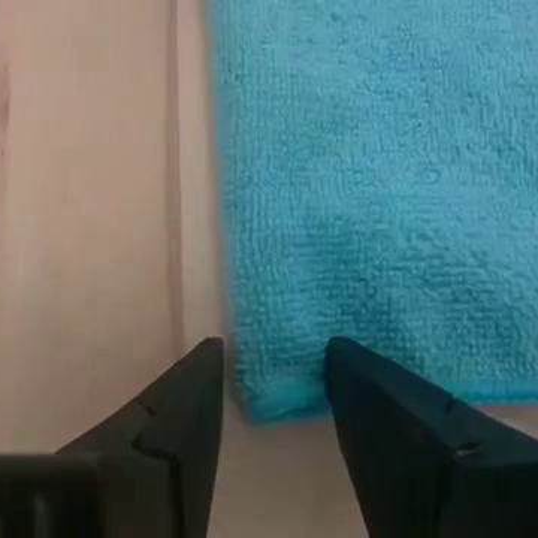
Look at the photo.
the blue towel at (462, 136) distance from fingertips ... 67 mm
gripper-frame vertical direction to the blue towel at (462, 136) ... up
